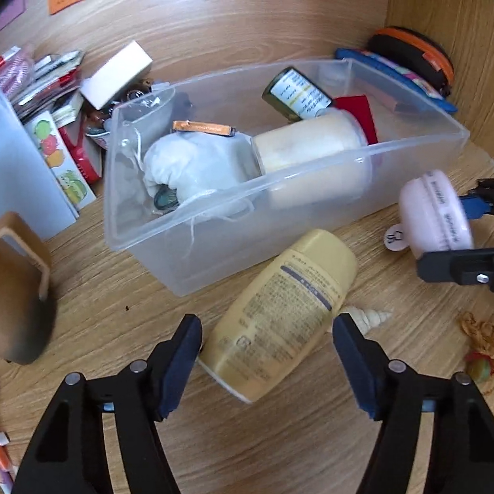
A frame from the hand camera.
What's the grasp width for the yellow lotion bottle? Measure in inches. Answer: 1.8
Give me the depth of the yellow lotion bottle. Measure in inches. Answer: 4.5
